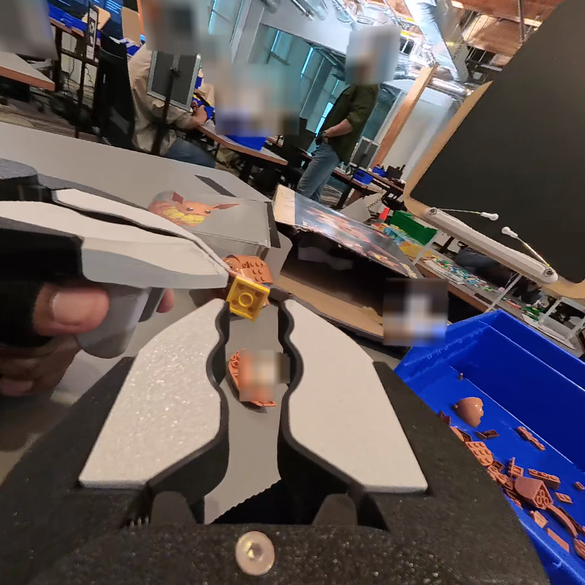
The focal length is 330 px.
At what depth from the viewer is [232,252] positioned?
35.0cm

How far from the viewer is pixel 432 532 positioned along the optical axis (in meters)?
0.056

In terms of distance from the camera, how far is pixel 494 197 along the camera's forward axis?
58.8 centimetres

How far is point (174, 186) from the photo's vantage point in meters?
0.644

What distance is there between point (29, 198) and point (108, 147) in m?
0.637

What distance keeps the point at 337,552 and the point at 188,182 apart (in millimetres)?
750

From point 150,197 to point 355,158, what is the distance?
4.014 m

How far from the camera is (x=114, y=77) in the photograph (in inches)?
80.70

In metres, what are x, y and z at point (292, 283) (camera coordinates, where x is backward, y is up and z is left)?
(-0.496, 0.011, 0.004)

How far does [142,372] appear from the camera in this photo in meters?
0.083

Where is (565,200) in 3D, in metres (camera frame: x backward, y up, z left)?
(-0.553, 0.130, -0.396)

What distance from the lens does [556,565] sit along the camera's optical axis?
0.199m

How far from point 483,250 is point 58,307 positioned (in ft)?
2.048

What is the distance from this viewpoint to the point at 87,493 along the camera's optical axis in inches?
2.10

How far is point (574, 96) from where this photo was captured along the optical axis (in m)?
0.576

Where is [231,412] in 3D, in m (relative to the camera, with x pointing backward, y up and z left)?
(-0.240, -0.093, 0.049)

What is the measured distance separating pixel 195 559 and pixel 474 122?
72.0 centimetres

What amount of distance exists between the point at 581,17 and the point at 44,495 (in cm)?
85.8
